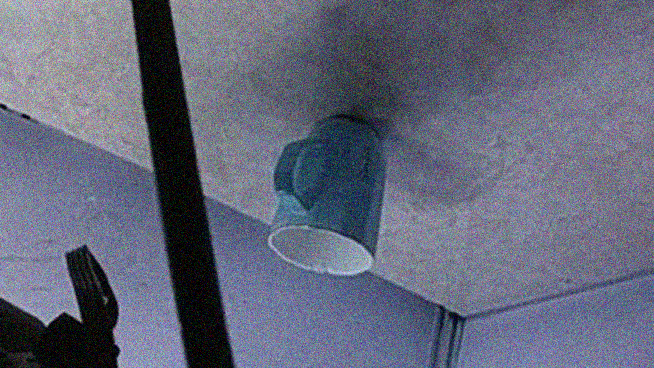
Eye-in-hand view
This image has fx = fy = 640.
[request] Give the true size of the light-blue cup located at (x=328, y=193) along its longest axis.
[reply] 0.127 meters
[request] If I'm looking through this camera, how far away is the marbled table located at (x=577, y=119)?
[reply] 0.431 meters
